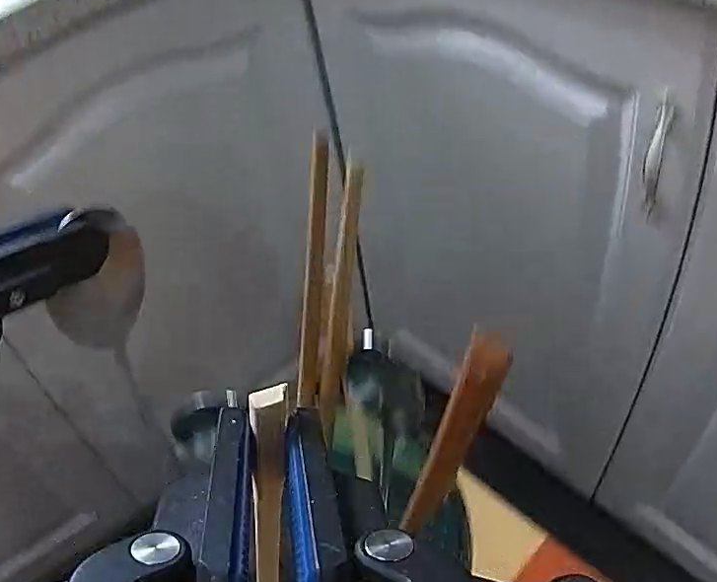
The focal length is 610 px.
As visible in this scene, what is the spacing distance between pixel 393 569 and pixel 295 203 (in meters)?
0.720

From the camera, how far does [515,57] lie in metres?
0.479

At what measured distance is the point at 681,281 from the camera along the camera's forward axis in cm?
47.9

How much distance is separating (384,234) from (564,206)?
32.5cm

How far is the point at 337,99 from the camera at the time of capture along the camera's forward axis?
28.03 inches

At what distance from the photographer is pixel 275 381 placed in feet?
3.053

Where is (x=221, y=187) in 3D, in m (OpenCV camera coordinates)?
(-0.156, -0.119, 0.681)

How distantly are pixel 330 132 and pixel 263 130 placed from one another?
0.109 m

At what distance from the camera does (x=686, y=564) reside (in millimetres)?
657

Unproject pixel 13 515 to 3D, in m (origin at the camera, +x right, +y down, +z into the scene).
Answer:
(-0.451, 0.310, 0.682)

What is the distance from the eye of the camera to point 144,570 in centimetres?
7.1

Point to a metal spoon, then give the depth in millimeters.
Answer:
(107,295), 189 millimeters

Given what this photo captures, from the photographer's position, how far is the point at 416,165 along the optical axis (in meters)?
0.678

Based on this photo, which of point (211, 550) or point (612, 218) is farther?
point (612, 218)

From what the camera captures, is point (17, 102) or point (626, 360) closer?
point (17, 102)

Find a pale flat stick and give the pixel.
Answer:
(269, 522)

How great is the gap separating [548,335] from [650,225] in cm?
22.3

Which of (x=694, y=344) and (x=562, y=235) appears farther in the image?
(x=562, y=235)

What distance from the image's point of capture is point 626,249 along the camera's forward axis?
0.510 metres
